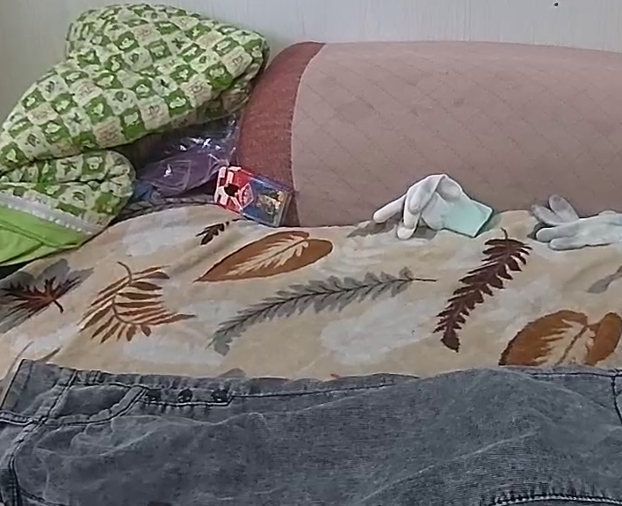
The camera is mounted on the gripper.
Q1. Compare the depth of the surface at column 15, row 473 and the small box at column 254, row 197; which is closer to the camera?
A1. The surface at column 15, row 473 is the nearer one.

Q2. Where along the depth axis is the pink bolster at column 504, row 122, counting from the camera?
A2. Around 69.0 cm.

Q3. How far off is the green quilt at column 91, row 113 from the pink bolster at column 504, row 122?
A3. Straight line: 58.9 cm.

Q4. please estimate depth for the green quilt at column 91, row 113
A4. Depth: 74.1 cm.

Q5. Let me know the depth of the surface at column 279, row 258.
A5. I'd say 68.4 cm.

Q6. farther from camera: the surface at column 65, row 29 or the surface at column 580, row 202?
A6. The surface at column 65, row 29 sits farther back.

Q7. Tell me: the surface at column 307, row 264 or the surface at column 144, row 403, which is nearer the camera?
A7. the surface at column 144, row 403

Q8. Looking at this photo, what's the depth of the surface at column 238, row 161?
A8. Maybe 80.3 cm.

